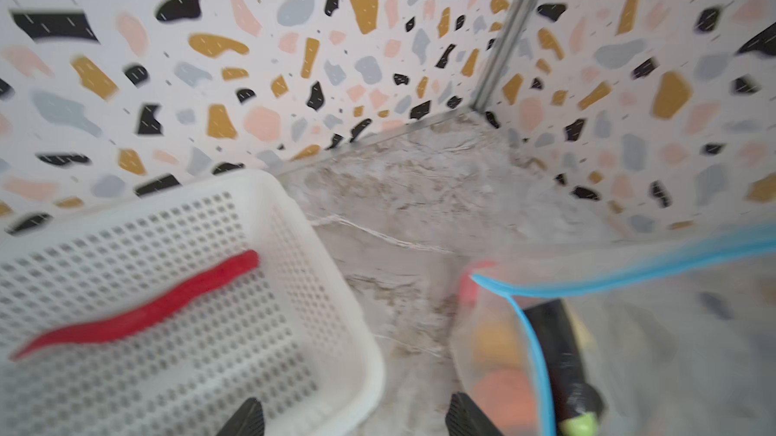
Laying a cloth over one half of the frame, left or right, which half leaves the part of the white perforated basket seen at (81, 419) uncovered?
right
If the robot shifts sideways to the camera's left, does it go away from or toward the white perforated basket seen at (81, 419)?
toward
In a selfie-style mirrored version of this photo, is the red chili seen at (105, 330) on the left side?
no
